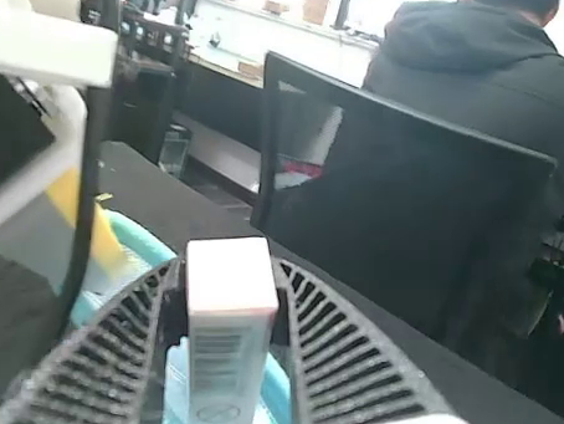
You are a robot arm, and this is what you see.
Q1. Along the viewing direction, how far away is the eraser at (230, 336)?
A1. About 12.0 centimeters

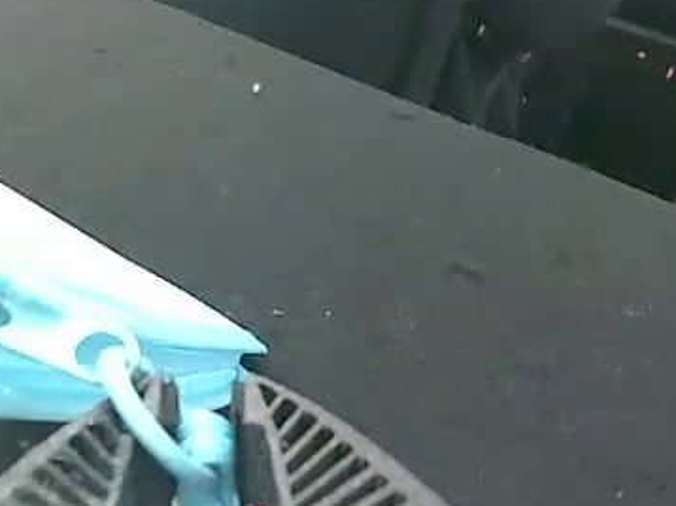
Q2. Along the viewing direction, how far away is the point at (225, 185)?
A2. About 36.9 centimeters

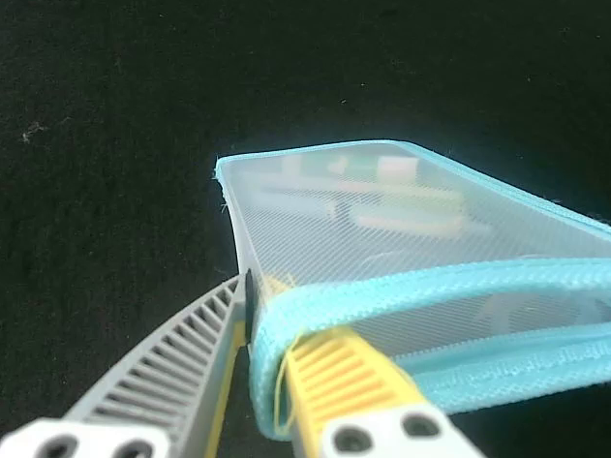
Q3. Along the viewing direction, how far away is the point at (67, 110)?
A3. About 35.0 centimeters

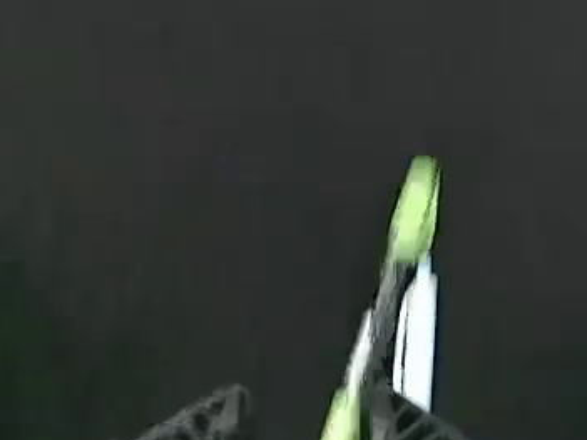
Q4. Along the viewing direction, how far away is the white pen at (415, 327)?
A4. About 28.8 centimeters

